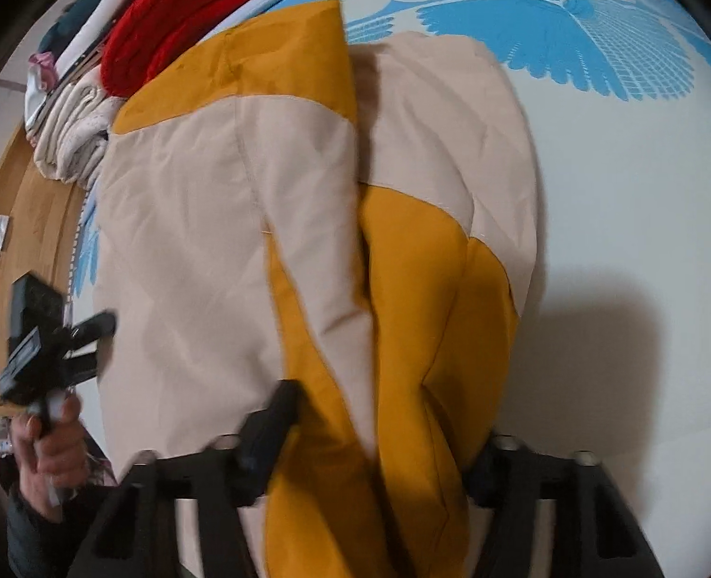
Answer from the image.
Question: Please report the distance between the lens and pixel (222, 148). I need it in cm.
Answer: Approximately 13.0 cm.

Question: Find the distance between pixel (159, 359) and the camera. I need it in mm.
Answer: Approximately 127 mm.

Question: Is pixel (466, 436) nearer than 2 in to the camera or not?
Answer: No.

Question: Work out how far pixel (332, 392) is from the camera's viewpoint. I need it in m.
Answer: Approximately 0.094 m.

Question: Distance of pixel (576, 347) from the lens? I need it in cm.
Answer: Approximately 10.0 cm.

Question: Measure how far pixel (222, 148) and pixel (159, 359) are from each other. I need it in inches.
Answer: Approximately 4.5 in.

